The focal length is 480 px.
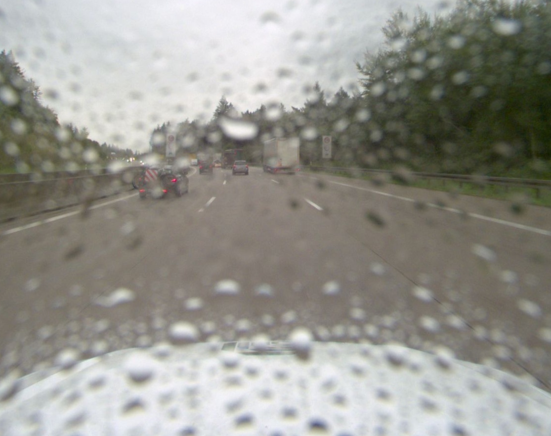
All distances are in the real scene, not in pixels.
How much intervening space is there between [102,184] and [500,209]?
1352cm

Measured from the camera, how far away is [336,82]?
60.1 metres

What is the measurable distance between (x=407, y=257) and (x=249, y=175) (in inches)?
1721

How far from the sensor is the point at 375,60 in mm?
47251

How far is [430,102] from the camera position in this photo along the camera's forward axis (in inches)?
1396

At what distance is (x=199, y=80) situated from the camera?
2288 inches

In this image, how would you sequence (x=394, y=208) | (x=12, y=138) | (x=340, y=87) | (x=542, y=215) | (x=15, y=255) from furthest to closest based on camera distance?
(x=12, y=138) → (x=340, y=87) → (x=394, y=208) → (x=542, y=215) → (x=15, y=255)

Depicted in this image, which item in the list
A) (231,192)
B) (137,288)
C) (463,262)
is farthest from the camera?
(231,192)

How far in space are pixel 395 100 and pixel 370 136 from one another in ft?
29.2

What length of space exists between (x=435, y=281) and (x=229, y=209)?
9961 millimetres

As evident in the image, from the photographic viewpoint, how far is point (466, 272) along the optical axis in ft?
21.6

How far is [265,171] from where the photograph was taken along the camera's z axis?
5090 cm

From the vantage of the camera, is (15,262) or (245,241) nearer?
(15,262)

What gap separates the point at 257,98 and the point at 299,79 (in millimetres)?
4789

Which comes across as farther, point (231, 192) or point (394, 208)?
point (231, 192)

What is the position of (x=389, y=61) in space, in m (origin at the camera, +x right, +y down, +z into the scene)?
(10.23, -13.99, 42.45)

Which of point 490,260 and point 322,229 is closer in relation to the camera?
point 490,260

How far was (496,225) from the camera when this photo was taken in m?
11.1

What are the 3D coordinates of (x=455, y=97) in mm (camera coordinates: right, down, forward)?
(12803, -8598, 34080)

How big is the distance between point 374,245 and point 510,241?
248 centimetres

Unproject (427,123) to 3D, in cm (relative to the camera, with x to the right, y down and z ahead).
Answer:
(1106, -690, 3515)

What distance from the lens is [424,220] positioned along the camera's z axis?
12.0 meters

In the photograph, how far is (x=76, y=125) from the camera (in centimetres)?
1714
